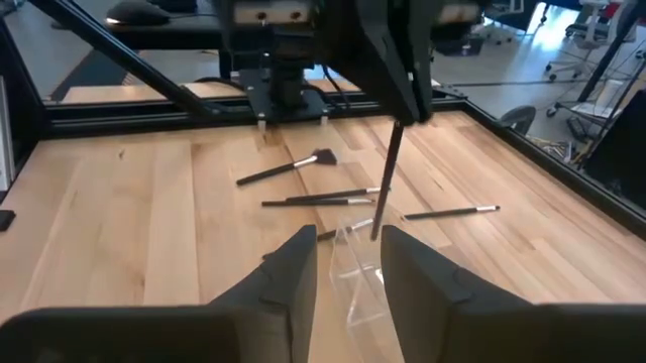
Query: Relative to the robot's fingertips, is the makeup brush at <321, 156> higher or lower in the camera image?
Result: higher
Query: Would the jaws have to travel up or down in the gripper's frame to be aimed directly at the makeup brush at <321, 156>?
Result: down
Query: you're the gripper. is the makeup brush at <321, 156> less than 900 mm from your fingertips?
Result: yep
